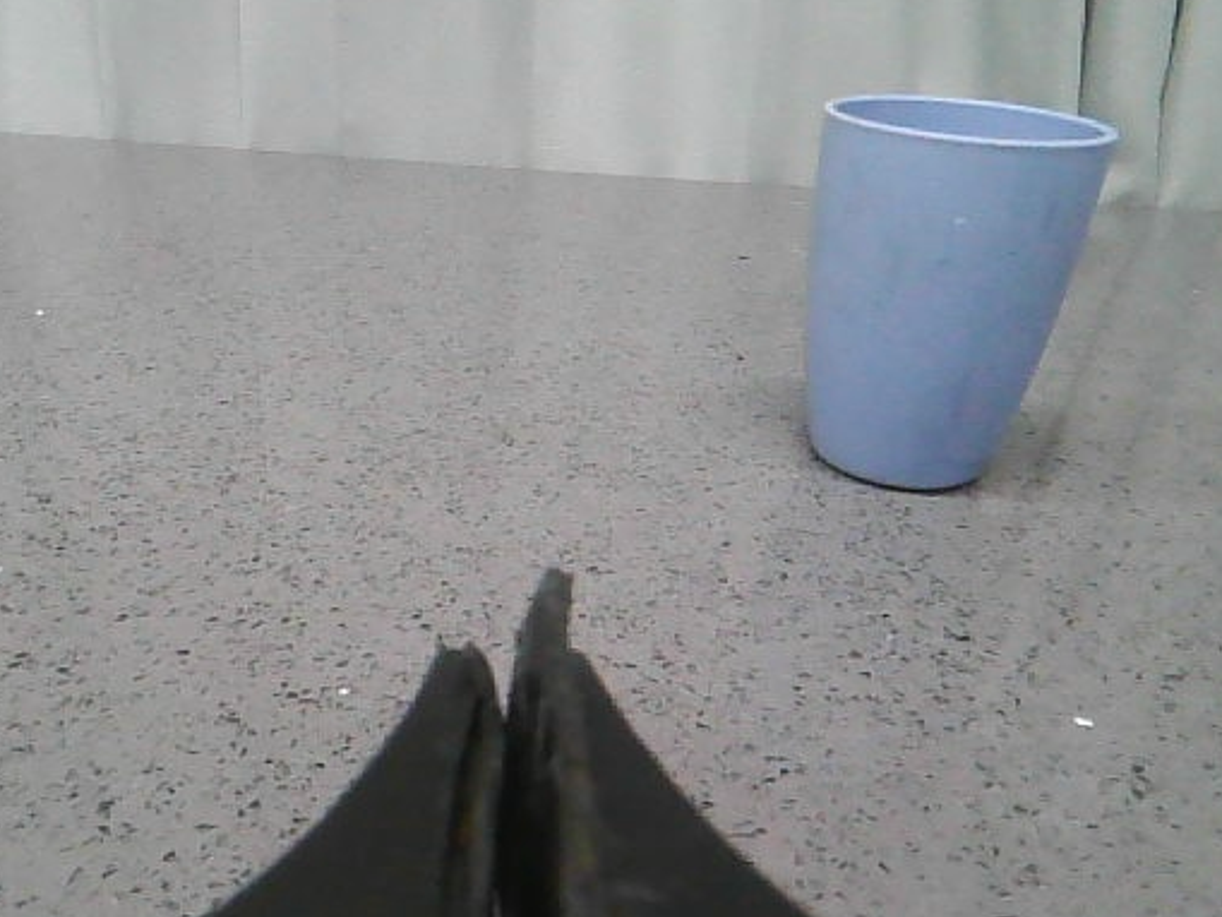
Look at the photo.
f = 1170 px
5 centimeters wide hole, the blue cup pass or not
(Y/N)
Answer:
N
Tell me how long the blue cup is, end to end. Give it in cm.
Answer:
12.2 centimeters
